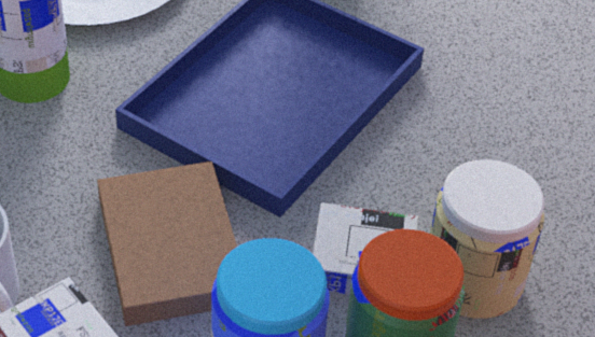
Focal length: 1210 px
> Is the spot at pixel column 78, row 59 nearer the camera than the jar at column 400, row 322, or is it the reverse?
the jar at column 400, row 322
> How far do you reckon the jar at column 400, row 322 is from the spot at pixel column 78, row 59?
approximately 52.4 centimeters
> distance camera the spot at pixel column 237, row 17
approximately 126.6 centimeters
> At what distance from the camera does the spot at pixel column 28, row 37 appear?
approximately 112.1 centimeters
> I want to know how far the spot at pixel column 173, row 295 is from the camera.
approximately 99.6 centimeters
> What distance is the spot at pixel column 272, row 205 from the camera at?
approximately 109.1 centimeters
> I need to know: is the spot at pixel column 544, row 264 over 200 centimeters from the camera?
nope
